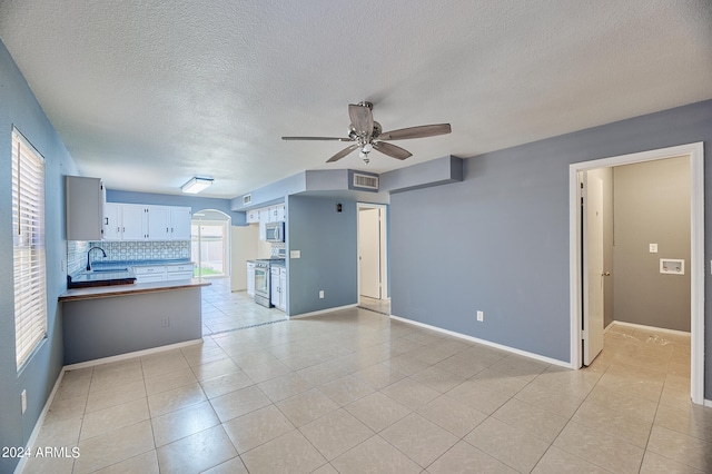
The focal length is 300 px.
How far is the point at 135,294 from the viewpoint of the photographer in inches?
139

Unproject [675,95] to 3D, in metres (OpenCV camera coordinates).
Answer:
(2.45, -1.09, 2.28)

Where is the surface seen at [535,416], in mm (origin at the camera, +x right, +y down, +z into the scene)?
(1392, 1392, 2311)

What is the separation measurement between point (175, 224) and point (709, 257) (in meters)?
8.38

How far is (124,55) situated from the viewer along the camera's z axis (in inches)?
69.1

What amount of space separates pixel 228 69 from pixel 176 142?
1.87 metres

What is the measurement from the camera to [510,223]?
11.7 ft

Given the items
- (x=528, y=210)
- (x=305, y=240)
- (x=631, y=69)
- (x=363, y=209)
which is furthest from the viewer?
(x=363, y=209)

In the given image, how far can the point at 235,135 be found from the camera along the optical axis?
3.11 metres

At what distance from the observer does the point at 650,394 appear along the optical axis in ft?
8.52

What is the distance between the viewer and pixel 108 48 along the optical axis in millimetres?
1690

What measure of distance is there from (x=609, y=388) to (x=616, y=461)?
111cm

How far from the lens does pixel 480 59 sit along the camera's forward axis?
182 cm

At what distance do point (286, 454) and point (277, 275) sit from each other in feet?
13.4

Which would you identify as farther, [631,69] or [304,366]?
[304,366]

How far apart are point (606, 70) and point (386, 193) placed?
3.33 metres

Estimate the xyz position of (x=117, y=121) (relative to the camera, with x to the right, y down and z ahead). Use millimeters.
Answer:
(-2204, -1063, 2754)

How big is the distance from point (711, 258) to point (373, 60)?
305 cm

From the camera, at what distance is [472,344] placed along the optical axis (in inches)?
152

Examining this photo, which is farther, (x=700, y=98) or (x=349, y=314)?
(x=349, y=314)

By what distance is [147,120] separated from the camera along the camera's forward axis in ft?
8.94

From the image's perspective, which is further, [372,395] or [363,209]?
[363,209]

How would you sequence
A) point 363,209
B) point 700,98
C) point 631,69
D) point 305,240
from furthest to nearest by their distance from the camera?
point 363,209 > point 305,240 > point 700,98 > point 631,69
